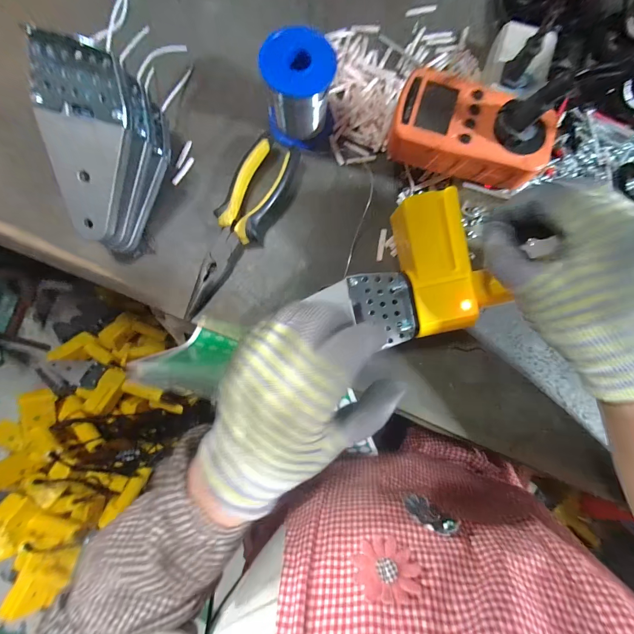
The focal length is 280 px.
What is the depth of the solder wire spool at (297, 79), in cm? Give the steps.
Opposite edges: (289, 26), (312, 141)
Physical size across the view ≈ 10.6 cm
Size in the image = √((312 - 289)² + (141 - 26)²) = 117 px
Depth = focal length · physical size / size in the image = 280 · 10.6 / 117 = 25.4 cm
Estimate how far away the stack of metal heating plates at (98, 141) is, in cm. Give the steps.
Opposite edges: (52, 31), (128, 257)
Physical size across the view ≈ 19.5 cm
Size in the image = √((128 - 52)² + (257 - 31)²) = 238 px
Depth = focal length · physical size / size in the image = 280 · 19.5 / 238 = 22.9 cm
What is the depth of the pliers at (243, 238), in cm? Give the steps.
Opposite edges: (288, 145), (185, 320)
Physical size across the view ≈ 19.0 cm
Size in the image = √((288 - 185)² + (320 - 145)²) = 203 px
Depth = focal length · physical size / size in the image = 280 · 19.0 / 203 = 26.2 cm
